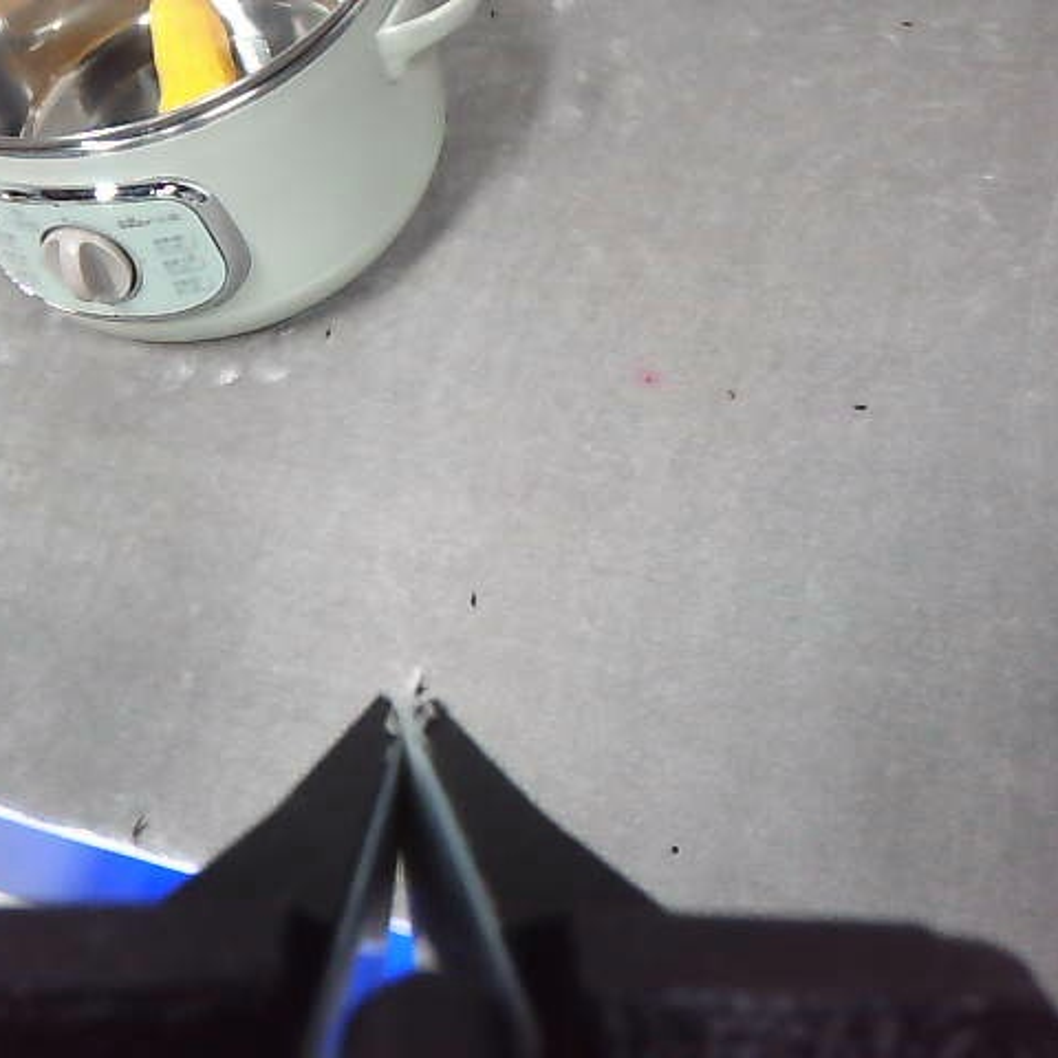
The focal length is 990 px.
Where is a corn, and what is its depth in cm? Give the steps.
Location: (197, 45)
Edge pixels: (153, 58), (231, 48)
Apparent span = √((231 − 153)² + (58 − 48)²) = 79 px
Real span ≈ 3.9 cm
Depth = focal length × real span ÷ apparent span = 990 × 3.9 ÷ 79 = 48.9 cm
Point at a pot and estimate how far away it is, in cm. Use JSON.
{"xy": [168, 166], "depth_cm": 38.5}
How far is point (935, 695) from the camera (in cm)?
36.4
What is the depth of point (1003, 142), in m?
0.471
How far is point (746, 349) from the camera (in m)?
0.445
